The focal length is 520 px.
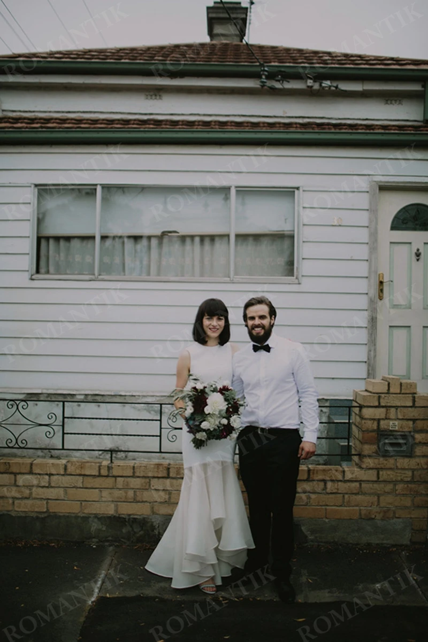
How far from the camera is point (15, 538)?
13.7 ft

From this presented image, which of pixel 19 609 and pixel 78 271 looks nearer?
pixel 19 609

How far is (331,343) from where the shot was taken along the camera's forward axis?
635 centimetres

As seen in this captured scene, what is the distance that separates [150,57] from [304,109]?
7.88 ft

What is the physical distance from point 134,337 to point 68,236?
1.55m

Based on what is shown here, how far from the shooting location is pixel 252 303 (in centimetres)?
360

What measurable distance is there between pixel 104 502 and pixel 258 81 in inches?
220

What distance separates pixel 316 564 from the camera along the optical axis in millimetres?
3832

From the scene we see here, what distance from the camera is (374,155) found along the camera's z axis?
6.38 metres

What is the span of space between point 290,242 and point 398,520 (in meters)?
3.54

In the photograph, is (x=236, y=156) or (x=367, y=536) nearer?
(x=367, y=536)

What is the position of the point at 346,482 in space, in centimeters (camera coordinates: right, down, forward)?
(105, 128, 414)

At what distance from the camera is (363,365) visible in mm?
6332

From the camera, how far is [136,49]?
830 cm

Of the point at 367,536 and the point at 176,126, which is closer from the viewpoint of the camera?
the point at 367,536

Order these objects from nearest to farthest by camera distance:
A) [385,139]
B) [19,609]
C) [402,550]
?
[19,609] → [402,550] → [385,139]

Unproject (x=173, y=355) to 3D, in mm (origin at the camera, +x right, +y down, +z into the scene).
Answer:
(-497, 416, 6367)

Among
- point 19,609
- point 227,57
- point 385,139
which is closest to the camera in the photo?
point 19,609

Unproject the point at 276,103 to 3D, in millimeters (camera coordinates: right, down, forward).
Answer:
(845, -2953, 7105)

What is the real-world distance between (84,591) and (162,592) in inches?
20.0

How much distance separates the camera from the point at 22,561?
3.81 metres

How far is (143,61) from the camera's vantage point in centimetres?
693

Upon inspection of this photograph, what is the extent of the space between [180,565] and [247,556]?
0.50 metres
